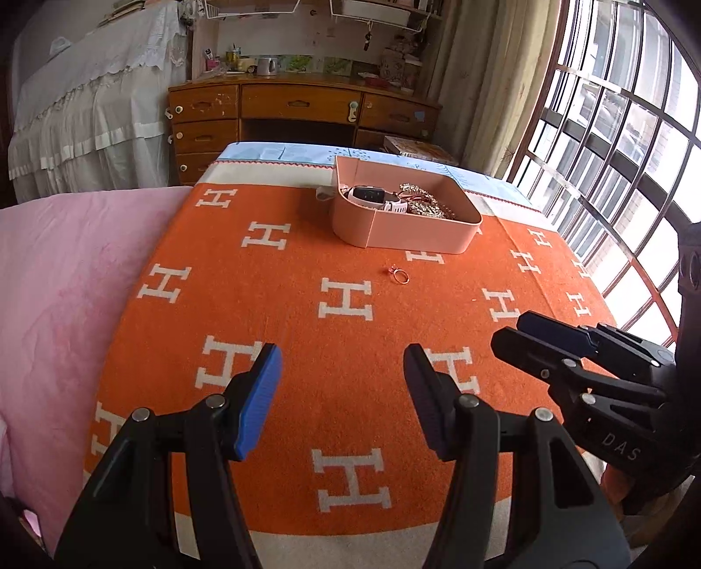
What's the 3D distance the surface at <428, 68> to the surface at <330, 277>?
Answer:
1373 millimetres
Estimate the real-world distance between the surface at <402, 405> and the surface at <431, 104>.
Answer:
1150 millimetres
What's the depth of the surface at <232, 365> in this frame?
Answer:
176 millimetres
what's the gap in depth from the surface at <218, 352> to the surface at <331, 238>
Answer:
108 millimetres
